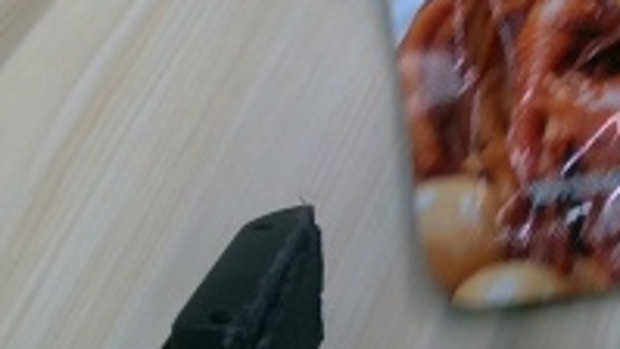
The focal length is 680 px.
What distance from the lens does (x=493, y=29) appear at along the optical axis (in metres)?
0.156

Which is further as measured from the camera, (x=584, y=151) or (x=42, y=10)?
(x=42, y=10)

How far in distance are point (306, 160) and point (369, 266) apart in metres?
0.031

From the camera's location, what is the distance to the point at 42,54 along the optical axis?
19.2cm

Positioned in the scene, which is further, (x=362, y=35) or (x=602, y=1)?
(x=362, y=35)

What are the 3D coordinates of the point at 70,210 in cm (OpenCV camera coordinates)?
(-5.5, 0.9, 17.0)

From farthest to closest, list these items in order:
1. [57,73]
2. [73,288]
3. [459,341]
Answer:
[57,73]
[73,288]
[459,341]

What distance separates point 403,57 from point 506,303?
0.063 m

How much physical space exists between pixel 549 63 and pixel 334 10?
5.9 cm

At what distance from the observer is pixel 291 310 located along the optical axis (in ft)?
0.273

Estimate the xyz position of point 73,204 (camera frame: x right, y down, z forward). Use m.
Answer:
(-0.054, 0.007, 0.170)

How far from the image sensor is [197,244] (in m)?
0.159

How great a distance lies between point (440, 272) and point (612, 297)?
0.122 ft

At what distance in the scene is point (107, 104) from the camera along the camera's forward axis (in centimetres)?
18.1

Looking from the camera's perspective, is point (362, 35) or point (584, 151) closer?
point (584, 151)

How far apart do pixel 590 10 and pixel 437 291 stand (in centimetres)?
7.4

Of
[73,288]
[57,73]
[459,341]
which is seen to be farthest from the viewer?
[57,73]

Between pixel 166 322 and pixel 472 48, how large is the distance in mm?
92

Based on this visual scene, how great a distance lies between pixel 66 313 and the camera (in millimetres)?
158

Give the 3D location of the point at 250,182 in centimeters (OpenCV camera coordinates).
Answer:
(-1.3, 0.2, 16.3)

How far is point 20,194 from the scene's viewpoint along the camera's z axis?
0.174m

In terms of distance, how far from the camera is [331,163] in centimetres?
16.1

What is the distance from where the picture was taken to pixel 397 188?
15.5cm
